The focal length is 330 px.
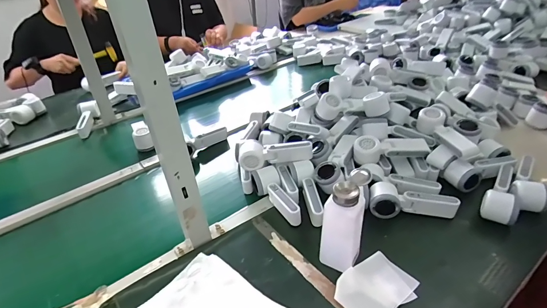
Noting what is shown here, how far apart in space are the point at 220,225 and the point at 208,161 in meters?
0.317

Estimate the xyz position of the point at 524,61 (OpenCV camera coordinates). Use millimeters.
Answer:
(873, -321, 1142)

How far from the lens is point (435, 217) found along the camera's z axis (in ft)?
2.196

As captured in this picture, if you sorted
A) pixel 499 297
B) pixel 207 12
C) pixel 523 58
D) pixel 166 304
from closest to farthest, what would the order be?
1. pixel 166 304
2. pixel 499 297
3. pixel 523 58
4. pixel 207 12

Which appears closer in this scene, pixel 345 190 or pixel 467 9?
pixel 345 190

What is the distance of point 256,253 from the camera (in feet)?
1.989

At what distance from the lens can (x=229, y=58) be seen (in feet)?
4.330

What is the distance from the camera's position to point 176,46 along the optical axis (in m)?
1.594

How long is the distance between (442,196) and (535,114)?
469mm

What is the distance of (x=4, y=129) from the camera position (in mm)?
1033

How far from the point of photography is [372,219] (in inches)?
25.25

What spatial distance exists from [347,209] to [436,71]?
0.677 metres

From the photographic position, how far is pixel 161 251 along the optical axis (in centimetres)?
63.4

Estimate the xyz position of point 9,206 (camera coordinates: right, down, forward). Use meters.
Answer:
(-1.333, 0.264, 1.661)

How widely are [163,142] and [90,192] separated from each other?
430 mm

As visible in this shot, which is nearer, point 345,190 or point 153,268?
point 345,190

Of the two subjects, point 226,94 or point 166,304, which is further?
point 226,94

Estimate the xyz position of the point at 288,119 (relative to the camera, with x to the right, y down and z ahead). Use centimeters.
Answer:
(3.8, -8.9, 86.2)

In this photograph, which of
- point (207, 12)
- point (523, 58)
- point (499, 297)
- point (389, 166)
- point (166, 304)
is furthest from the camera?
point (207, 12)

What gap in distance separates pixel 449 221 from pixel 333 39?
1.091 metres

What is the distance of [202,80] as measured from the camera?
1.246 m

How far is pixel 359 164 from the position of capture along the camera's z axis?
750 mm

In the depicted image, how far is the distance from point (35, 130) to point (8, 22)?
109.3 cm
